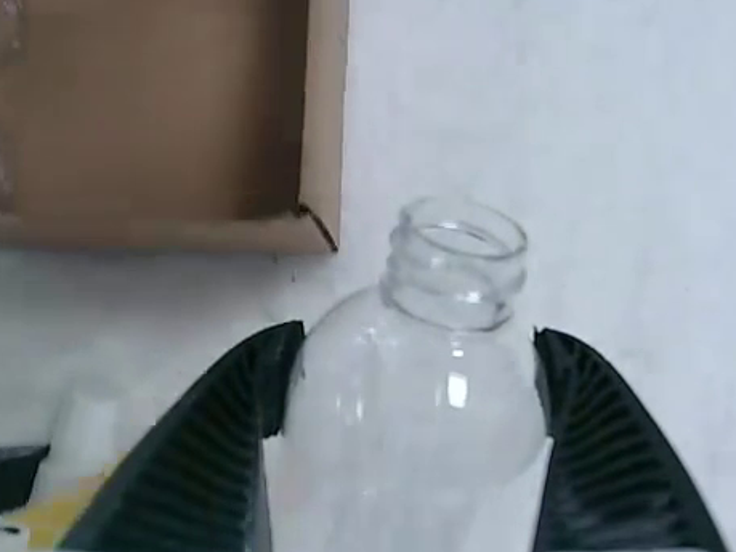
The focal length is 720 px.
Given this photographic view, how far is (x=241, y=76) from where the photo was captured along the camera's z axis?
0.798 ft

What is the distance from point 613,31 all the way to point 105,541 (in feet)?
0.703

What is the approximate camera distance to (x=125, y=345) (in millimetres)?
235

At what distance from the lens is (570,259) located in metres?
0.222

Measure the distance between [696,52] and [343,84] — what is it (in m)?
0.115

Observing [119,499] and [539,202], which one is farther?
[539,202]

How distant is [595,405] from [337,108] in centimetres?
13.5

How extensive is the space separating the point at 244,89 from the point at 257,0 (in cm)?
3.1

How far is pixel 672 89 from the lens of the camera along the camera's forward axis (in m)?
0.227

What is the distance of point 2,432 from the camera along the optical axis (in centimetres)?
23.5

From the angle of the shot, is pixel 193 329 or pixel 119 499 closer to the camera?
pixel 119 499

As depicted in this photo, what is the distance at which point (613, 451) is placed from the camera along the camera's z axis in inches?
3.95

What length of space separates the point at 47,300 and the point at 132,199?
4.2cm

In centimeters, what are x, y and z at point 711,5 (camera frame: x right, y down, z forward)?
(11.2, -8.9, 22.9)

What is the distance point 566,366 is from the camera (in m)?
0.121

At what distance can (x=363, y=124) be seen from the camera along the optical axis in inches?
9.31

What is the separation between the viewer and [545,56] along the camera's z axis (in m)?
0.233

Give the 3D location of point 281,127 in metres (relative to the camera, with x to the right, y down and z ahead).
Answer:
(-0.028, -0.048, 0.239)

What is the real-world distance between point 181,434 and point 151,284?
14.2 centimetres

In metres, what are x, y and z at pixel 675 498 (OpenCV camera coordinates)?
(0.039, 0.028, 0.089)
